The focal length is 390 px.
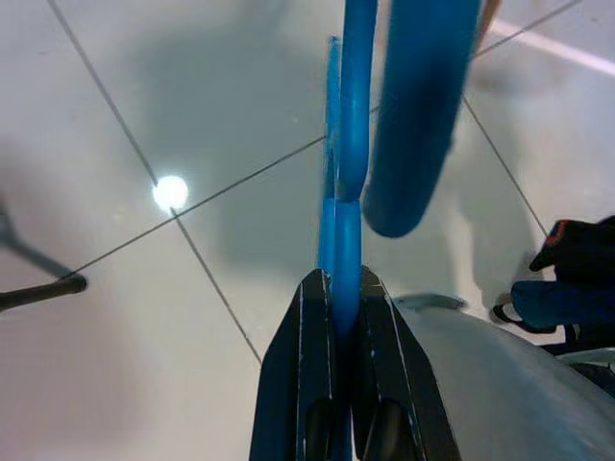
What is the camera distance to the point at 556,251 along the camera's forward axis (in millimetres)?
579

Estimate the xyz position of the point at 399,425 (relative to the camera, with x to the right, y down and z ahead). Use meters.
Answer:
(0.014, 0.032, 0.063)

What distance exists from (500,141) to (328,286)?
0.86 metres

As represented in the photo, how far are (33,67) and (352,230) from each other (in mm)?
938

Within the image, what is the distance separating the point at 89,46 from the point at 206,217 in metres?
0.43

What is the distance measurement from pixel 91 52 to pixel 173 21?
0.17 metres

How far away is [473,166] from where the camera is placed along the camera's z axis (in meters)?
0.81

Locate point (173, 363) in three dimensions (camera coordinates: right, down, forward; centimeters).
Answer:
(-24.8, 24.1, 70.0)

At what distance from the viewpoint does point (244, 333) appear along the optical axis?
0.71m

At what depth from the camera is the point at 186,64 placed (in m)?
0.80

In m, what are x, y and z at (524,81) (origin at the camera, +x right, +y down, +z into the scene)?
(0.468, -0.327, 0.854)

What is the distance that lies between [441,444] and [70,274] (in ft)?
2.61

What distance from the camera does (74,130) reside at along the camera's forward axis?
75.5 cm

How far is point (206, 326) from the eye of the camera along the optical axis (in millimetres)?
711

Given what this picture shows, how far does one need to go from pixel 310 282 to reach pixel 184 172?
714mm

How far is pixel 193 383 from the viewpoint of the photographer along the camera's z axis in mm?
699

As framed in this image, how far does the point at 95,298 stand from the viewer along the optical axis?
703mm

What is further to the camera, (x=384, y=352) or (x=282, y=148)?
(x=282, y=148)

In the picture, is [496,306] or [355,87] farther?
[496,306]

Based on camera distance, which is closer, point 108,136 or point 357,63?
point 357,63

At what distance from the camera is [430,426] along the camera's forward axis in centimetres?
6.2
